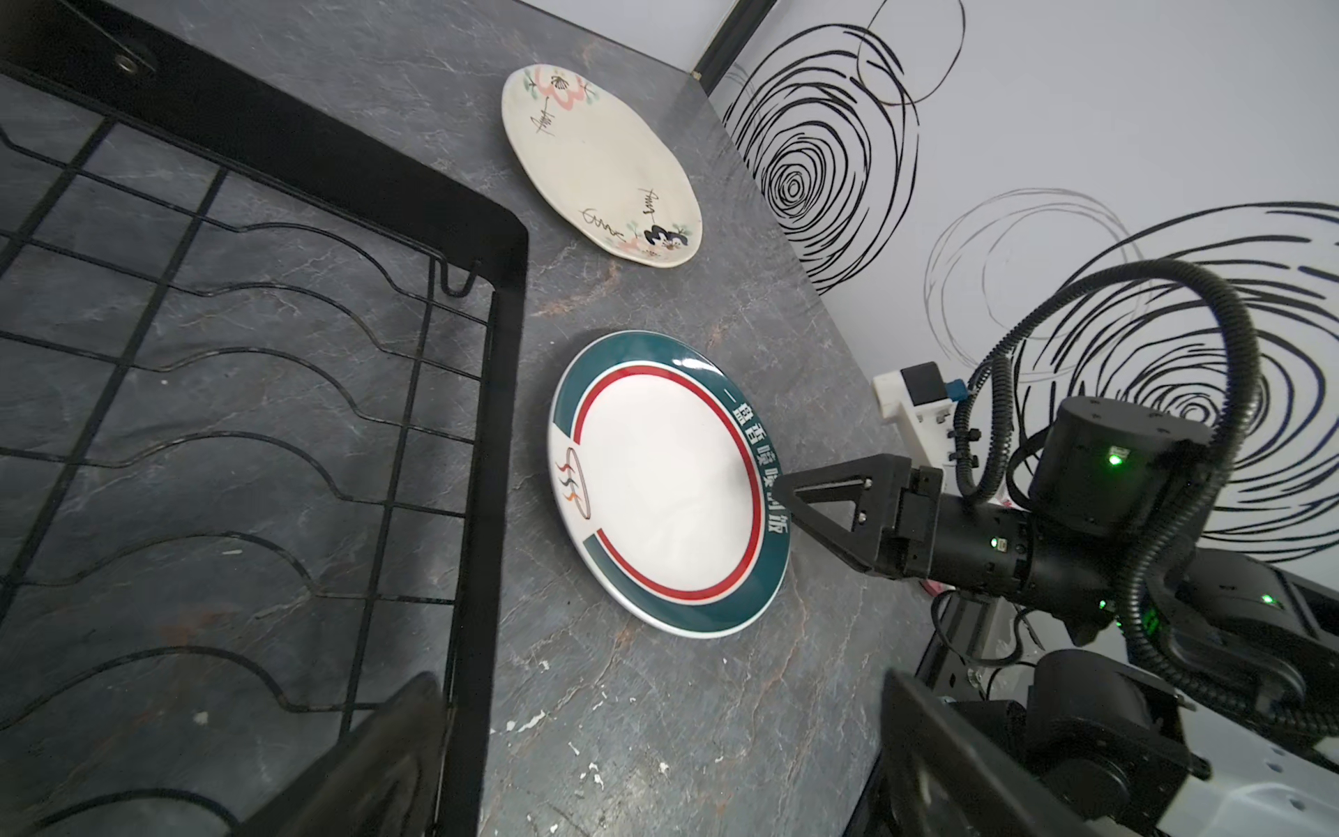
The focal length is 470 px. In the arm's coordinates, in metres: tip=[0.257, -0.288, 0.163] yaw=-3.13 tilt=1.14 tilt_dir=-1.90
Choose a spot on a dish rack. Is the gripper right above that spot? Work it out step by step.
Dish rack: pixel (262, 294)
Spot straight below the gripper: (447, 722)
Offset right in the picture ≈ -0.121 m
Offset up in the picture ≈ 0.160 m
Picture right, in the arm's axes = (cos(yaw), sin(yaw)) = (cos(-3.13), sin(-3.13)) = (-1.000, -0.012)
Picture up, in the arm's axes = (-sin(yaw), cos(yaw)) = (0.012, -1.000)
Move = offset right × picture right + offset up × picture up = -0.121 × (-1.000, -0.012) + 0.160 × (0.012, -1.000) = (0.123, -0.159) m
New position = tip + move = (0.257, -0.288) + (0.123, -0.159) = (0.380, -0.447) m
Distance to move = √(0.123² + (-0.159)²) = 0.201 m
Lined up (within 0.02 m)? 0.201 ≥ 0.02, so no
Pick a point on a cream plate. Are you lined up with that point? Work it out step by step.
Cream plate: pixel (597, 161)
Spot straight below the gripper: (447, 722)
Offset right in the picture ≈ 0.034 m
Offset up in the picture ≈ 0.410 m
Picture right, in the arm's axes = (cos(yaw), sin(yaw)) = (cos(-3.13), sin(-3.13)) = (-1.000, -0.012)
Picture up, in the arm's axes = (-sin(yaw), cos(yaw)) = (0.012, -1.000)
Move = offset right × picture right + offset up × picture up = 0.034 × (-1.000, -0.012) + 0.410 × (0.012, -1.000) = (-0.029, -0.410) m
New position = tip + move = (0.257, -0.288) + (-0.029, -0.410) = (0.228, -0.698) m
Distance to move = √((-0.029)² + (-0.410)²) = 0.411 m
Lined up (within 0.02 m)? 0.411 ≥ 0.02, so no
